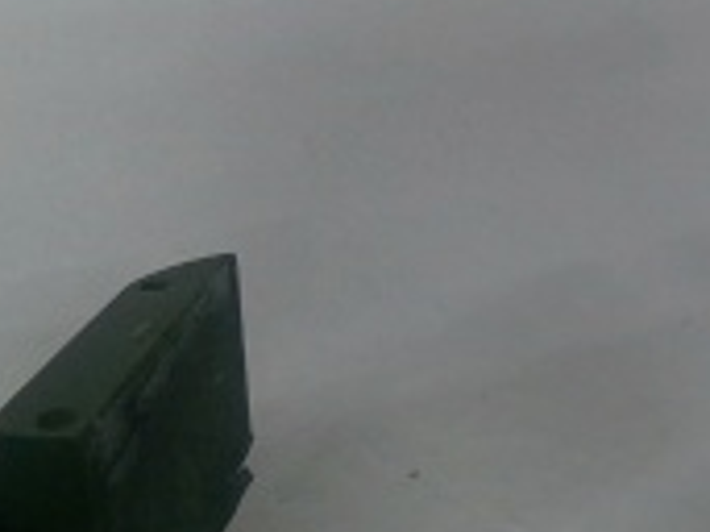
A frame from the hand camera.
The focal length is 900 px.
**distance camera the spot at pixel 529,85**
approximately 5.7 inches

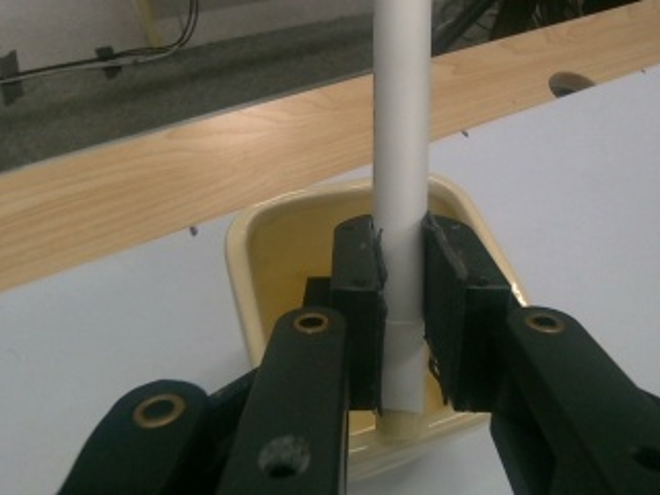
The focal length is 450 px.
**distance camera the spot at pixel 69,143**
approximately 46.1 inches

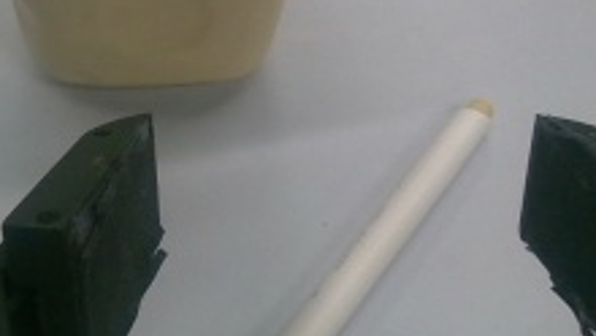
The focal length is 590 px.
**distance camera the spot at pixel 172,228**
approximately 7.2 inches

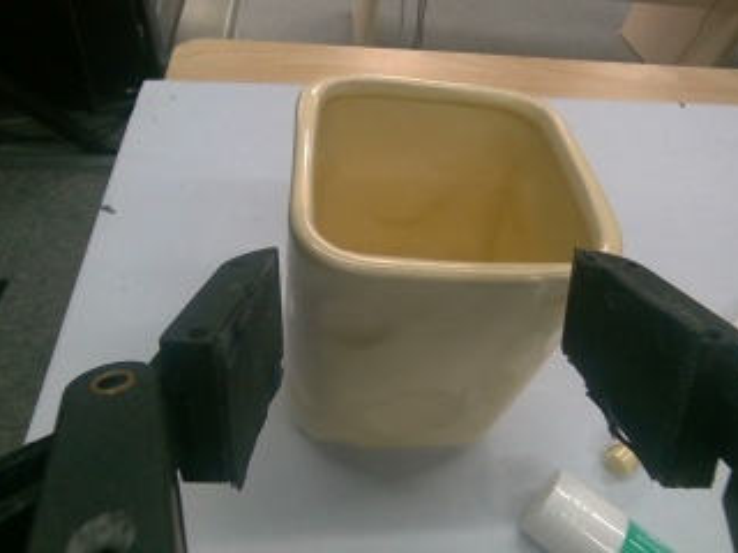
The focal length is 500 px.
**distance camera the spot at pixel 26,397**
approximately 34.1 inches

